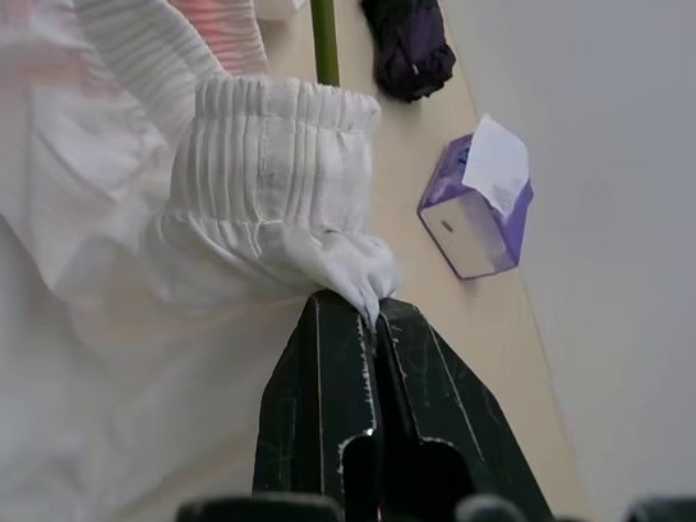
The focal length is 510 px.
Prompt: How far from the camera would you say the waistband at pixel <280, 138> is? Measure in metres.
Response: 0.089 metres

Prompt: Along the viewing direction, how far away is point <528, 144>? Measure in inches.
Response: 22.9 inches

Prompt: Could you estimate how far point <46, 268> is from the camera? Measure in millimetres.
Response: 164 millimetres

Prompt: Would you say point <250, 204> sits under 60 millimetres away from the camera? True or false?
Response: false

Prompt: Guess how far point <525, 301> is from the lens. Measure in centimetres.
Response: 61.9 centimetres

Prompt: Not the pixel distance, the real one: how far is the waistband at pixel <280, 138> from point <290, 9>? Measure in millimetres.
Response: 283 millimetres

